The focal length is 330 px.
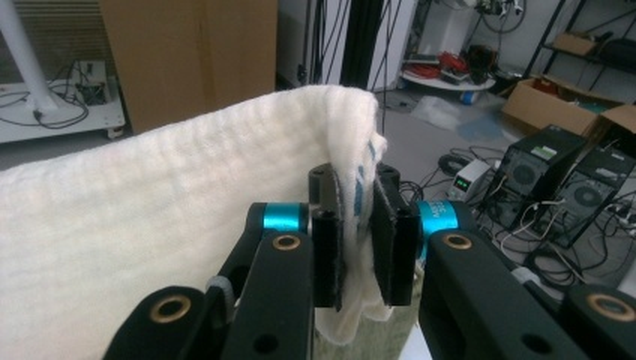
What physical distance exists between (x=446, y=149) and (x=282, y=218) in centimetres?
205.5

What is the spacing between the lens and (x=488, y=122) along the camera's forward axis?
2.33m

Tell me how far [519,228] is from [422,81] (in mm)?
1417

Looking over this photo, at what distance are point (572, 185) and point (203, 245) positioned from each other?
5.024 feet

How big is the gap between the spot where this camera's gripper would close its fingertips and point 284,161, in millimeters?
58

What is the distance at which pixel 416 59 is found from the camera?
2.57 meters

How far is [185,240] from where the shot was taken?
0.17 m

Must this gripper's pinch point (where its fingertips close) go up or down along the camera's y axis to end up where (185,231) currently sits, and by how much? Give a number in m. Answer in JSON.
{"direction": "down", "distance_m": 0.020}

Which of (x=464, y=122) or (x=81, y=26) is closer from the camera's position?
(x=81, y=26)

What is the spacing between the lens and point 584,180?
4.058 feet

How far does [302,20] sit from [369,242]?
6.786 ft

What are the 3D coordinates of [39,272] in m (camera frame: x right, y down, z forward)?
(-0.136, 0.046, 0.159)

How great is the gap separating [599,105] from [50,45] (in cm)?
330.7

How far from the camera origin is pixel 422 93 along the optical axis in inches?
101.32

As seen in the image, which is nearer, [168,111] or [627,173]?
[627,173]

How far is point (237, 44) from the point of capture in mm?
1589

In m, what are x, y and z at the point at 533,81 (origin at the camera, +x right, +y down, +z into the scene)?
(1.499, -0.679, 2.250)

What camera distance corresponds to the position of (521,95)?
213.3cm

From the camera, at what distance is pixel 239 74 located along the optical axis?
5.528ft

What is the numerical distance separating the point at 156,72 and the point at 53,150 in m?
0.63

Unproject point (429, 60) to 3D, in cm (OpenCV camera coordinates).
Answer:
(88.3, -93.5, 256.1)

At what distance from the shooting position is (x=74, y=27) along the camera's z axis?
1.90m

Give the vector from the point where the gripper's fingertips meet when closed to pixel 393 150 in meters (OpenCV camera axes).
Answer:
(0.437, -0.174, 1.800)

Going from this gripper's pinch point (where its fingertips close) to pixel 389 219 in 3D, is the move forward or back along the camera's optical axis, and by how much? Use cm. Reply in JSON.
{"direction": "back", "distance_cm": 3.4}

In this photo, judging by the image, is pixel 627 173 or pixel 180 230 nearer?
pixel 180 230

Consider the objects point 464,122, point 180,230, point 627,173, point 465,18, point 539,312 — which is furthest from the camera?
point 465,18

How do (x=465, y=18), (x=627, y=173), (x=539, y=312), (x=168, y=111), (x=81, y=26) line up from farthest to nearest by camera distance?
1. (x=465, y=18)
2. (x=81, y=26)
3. (x=168, y=111)
4. (x=627, y=173)
5. (x=539, y=312)
